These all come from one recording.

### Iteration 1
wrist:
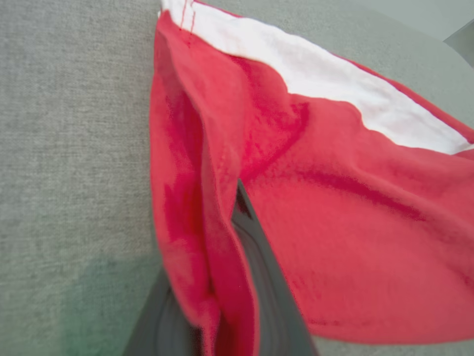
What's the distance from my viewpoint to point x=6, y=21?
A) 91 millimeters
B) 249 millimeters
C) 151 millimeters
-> A

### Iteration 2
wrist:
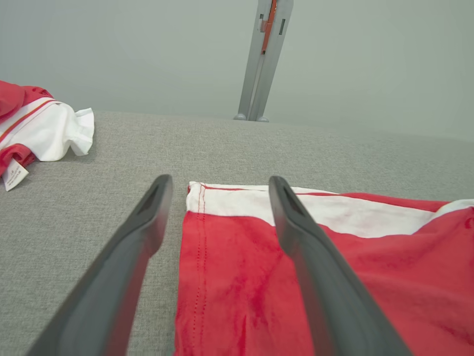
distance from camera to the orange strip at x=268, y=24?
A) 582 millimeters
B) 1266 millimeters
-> A
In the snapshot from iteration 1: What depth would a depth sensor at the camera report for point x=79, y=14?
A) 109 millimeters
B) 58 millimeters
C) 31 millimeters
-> A

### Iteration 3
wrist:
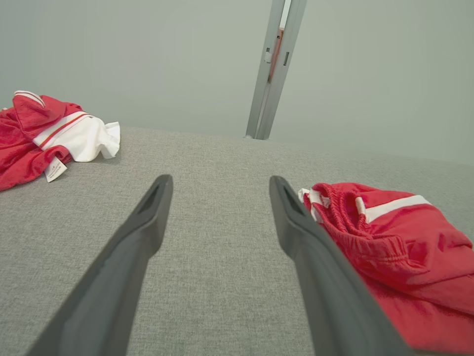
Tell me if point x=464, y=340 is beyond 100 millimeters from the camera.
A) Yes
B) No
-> A

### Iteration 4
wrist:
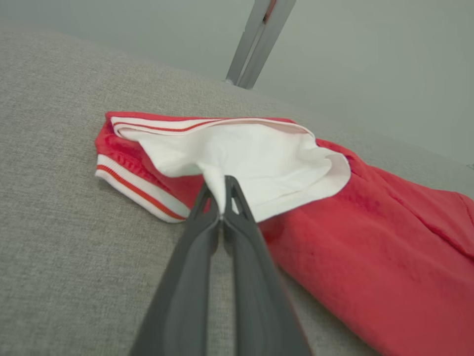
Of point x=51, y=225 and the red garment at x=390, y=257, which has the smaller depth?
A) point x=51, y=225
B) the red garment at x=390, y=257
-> A
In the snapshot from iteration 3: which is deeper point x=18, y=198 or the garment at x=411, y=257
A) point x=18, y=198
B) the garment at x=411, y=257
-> A
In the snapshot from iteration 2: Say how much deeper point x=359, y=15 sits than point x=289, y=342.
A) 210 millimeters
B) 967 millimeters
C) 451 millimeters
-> C
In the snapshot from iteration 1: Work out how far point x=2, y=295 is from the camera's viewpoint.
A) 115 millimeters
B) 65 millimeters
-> B
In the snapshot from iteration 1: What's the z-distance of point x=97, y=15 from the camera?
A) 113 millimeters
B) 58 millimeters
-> A
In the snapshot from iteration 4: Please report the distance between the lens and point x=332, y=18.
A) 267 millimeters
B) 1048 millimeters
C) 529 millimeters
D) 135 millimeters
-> C
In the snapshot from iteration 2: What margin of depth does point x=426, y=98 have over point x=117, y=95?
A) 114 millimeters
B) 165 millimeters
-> B
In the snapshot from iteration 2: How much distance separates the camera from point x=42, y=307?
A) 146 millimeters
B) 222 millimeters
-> A
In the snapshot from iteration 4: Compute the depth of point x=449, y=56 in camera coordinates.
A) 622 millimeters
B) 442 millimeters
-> A
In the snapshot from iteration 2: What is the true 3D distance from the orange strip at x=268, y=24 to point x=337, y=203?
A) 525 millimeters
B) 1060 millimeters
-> A
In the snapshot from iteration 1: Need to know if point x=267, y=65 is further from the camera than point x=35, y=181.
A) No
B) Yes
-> B
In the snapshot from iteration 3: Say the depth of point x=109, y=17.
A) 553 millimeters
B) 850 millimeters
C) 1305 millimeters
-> A
